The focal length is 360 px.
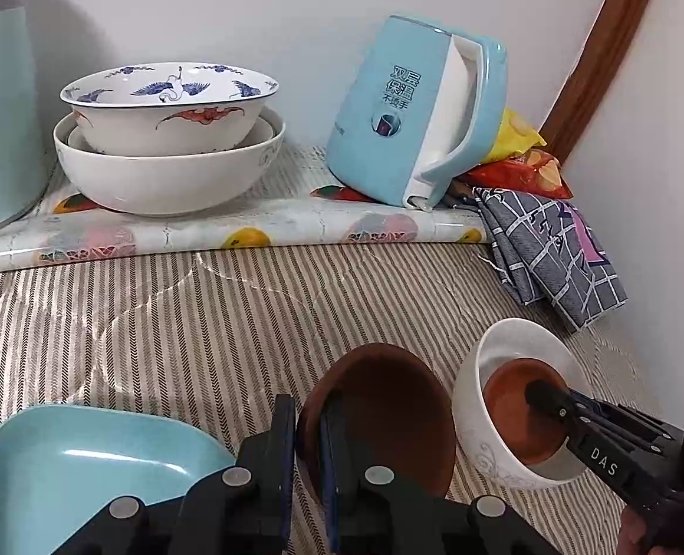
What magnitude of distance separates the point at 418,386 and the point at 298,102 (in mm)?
378

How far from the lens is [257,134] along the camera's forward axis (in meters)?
0.284

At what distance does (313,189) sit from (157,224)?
0.177 m

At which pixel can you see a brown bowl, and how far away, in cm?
(386,410), 13.6 cm

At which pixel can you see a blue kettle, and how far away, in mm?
(416, 110), 312 mm

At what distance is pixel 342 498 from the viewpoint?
0.067 m

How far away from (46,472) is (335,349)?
0.645 ft

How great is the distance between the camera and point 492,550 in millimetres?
49

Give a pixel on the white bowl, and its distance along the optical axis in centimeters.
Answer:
[474, 394], 18.9 centimeters

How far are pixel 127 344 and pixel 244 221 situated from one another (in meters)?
0.124

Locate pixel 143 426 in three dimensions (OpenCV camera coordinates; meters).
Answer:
(-0.087, 0.065, 0.133)

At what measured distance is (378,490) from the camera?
6.7 cm

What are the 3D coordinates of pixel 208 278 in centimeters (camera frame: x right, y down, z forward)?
(-9.5, 0.0, 24.7)

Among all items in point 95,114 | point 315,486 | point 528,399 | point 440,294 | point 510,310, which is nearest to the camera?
point 315,486

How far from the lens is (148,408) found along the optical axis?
172 mm

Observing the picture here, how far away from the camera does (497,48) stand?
0.797 ft

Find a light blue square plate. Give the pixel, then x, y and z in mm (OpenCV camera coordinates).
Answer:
(74,487), at (-129, 100, 118)

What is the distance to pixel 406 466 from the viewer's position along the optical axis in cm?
13.0

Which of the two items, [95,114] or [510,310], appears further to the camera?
[510,310]

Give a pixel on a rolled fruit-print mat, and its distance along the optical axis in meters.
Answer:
(193, 240), 0.247 meters

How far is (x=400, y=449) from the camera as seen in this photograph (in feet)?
0.440

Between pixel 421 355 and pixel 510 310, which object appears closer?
pixel 421 355
